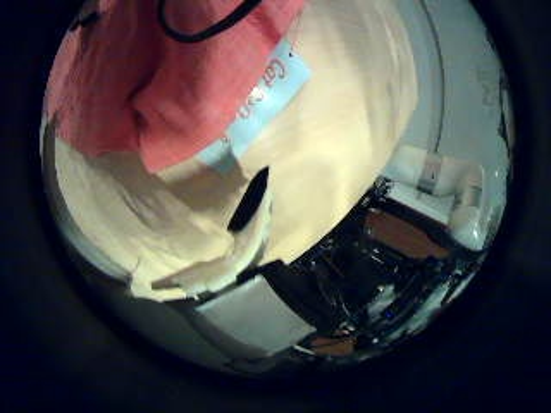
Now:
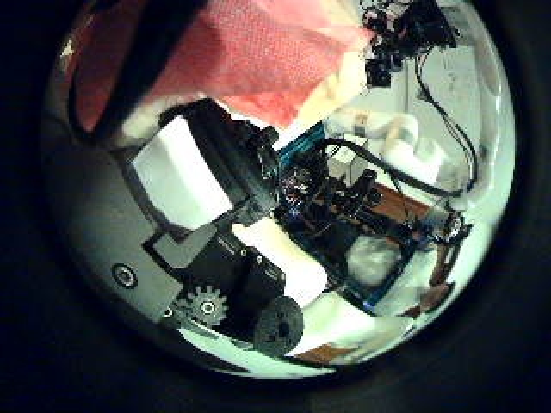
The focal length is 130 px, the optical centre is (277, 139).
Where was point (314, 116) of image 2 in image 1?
[372, 175]
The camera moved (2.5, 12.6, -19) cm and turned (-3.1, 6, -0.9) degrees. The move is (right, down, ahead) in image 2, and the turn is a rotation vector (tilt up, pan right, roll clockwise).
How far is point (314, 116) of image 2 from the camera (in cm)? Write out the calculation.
Match in image 1: (372, 175)
Lens distortion: too large to triangulate
Estimated depth ~ 39.4 cm
